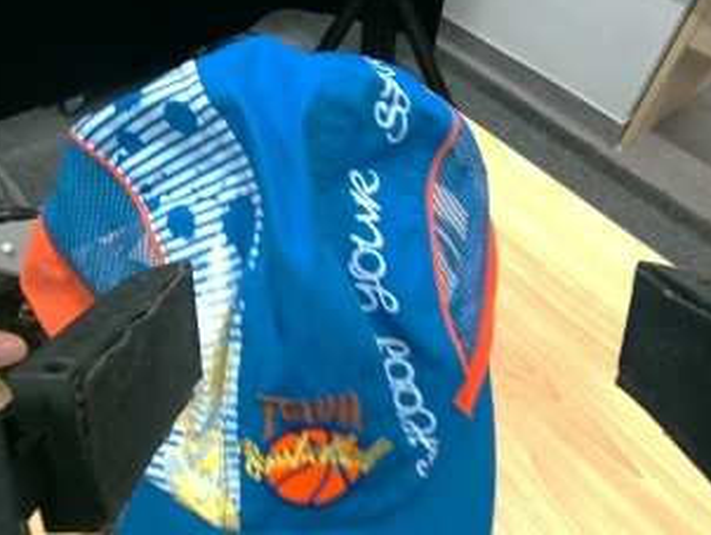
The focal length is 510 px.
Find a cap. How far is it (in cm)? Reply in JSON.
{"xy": [281, 168], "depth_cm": 14.8}
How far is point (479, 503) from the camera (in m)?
0.21
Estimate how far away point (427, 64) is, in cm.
145.7
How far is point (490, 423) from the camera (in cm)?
21.0
